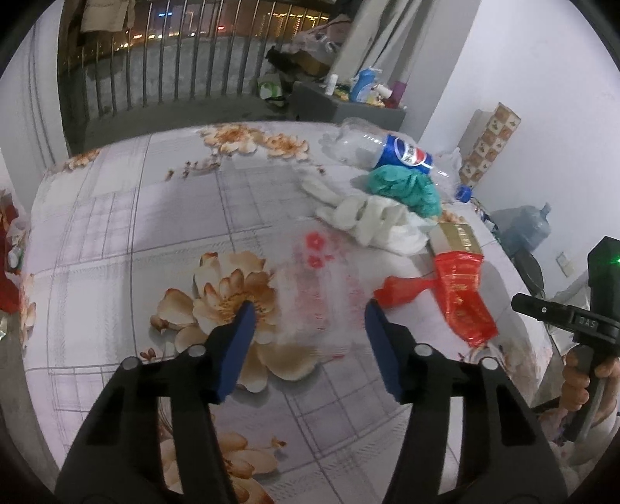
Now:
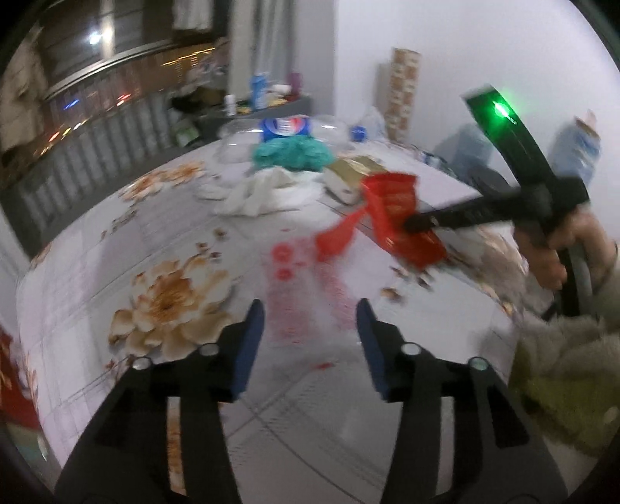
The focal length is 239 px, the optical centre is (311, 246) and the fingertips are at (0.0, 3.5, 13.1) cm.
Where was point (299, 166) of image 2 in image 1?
[408, 203]
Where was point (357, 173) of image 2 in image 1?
[461, 244]
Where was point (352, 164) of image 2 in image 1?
[460, 233]
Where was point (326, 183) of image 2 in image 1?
[430, 237]
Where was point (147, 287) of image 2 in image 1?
[220, 277]
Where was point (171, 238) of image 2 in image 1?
[258, 223]
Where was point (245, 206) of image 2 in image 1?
[357, 229]
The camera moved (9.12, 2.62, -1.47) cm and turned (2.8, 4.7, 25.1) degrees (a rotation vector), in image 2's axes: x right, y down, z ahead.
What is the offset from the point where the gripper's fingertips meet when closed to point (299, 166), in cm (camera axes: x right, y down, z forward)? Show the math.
Match in image 1: (408, 203)
Lens distortion: too large to triangulate
Depth by eye ≈ 33.1 cm
Right of the camera ≈ -1.7 cm
Down from the camera ≈ -11.6 cm
Offset = (right, down, depth) − fingertips = (-1.7, -11.6, 33.1) − (0.0, 3.5, 13.1) = (-1.7, -15.1, 20.0) cm
Between the fingers? no
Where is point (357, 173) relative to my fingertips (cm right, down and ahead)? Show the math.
Match in image 1: (461, 244)
Lens distortion: too large to triangulate
Depth by eye ≈ 27.6 cm
Right of the camera ≈ 5.5 cm
Down from the camera ≈ -8.8 cm
Offset = (right, down, depth) − fingertips = (5.5, -8.8, 27.6) − (0.0, 3.5, 13.1) = (5.5, -12.3, 14.5) cm
Between the fingers? no
